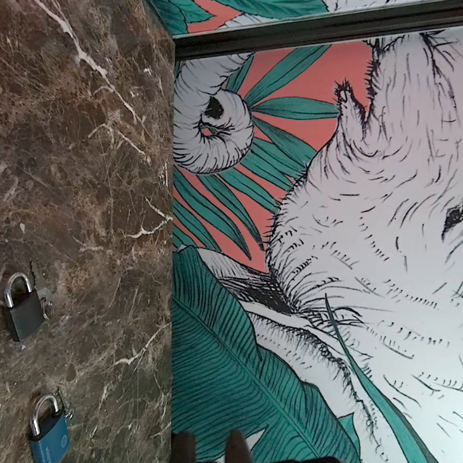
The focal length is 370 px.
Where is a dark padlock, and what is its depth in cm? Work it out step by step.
Position in the image: (25, 317)
Opposite edges: (11, 276), (31, 335)
Size in pixels = √((31 - 11)² + (335 - 276)²) = 62 px
Actual size ≈ 4.9 cm
Distance = focal length · actual size / size in pixels = 370 · 4.9 / 62 = 29.2 cm
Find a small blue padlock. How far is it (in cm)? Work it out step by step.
Position in the image: (51, 441)
Opposite edges: (28, 437), (67, 431)
Size in pixels = √((67 - 28)² + (437 - 431)²) = 39 px
Actual size ≈ 3.5 cm
Distance = focal length · actual size / size in pixels = 370 · 3.5 / 39 = 33.2 cm
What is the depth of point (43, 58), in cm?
33.7
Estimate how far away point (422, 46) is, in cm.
62.3
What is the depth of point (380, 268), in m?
0.637
